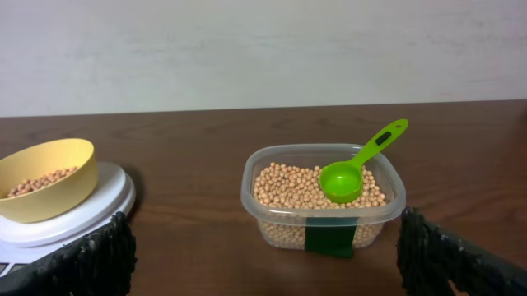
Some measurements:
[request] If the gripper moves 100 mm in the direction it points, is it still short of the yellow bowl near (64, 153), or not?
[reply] yes
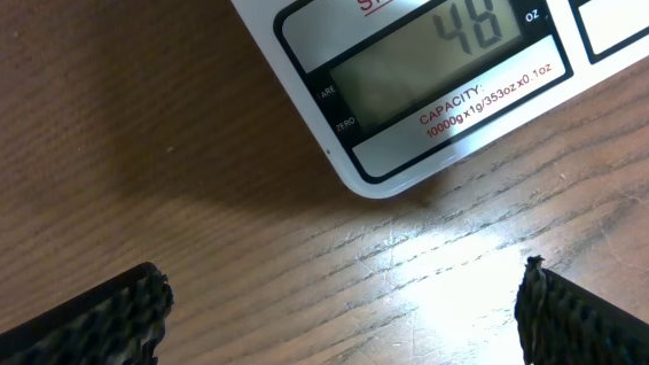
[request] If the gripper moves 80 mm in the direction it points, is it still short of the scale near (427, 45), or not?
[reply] no
